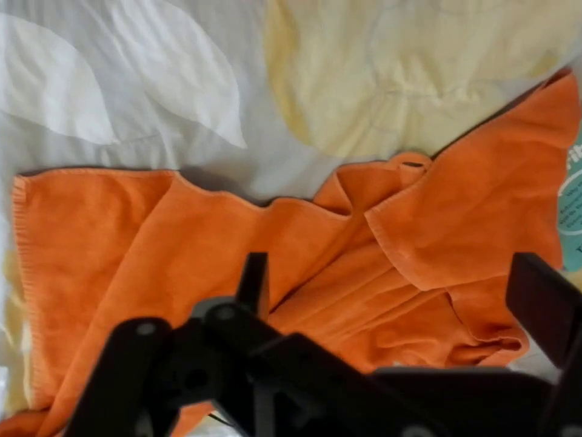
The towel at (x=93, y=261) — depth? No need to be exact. 540 millimeters
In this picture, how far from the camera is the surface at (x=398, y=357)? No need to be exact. 704 millimeters
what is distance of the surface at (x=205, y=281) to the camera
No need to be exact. 569 millimeters
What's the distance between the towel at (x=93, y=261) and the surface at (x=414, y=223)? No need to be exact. 400 millimeters
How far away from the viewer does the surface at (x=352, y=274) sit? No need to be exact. 592 millimeters
